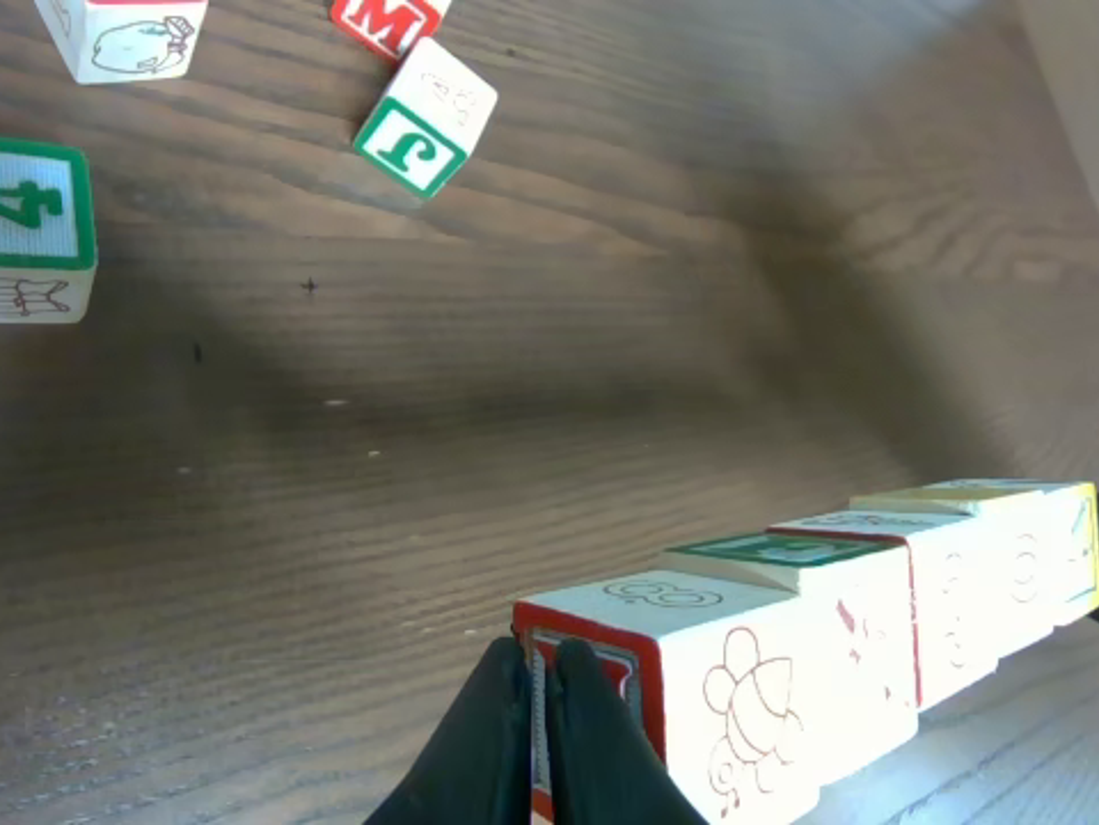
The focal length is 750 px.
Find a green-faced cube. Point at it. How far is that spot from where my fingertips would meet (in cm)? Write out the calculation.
Where the fingertips would meet: at (537, 676), depth ≈ 9.5 cm
Green-faced cube: at (1, 191), depth ≈ 14.8 cm
Forward = object depth - fingertip depth = 14.8 - 9.5 = 5.3 cm
Right of the fingertips ≈ -10.8 cm
Down from the fingertips ≈ -7.8 cm
Distance = sqrt(forward^2 + right^2 + down^2) = sqrt(5.3^2 + (-10.8)^2 + (-7.8)^2) = 14.3 cm
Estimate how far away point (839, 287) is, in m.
0.396
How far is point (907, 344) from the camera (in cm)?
42.4
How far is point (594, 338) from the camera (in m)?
0.278
